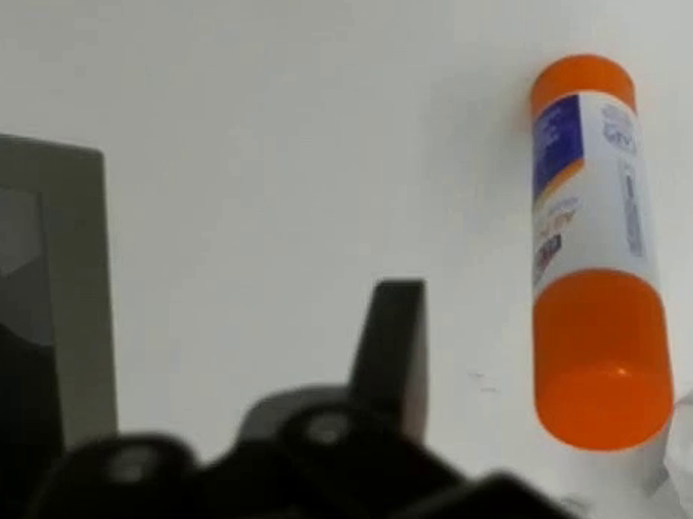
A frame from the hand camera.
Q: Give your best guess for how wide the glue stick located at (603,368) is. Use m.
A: 0.025
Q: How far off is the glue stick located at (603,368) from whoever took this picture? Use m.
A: 0.200
